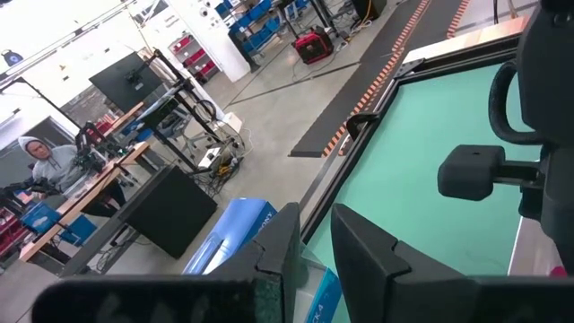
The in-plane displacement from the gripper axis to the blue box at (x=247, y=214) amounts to 2.3 inches left and 4.4 inches down.
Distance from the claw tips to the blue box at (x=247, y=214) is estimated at 9.1 inches.
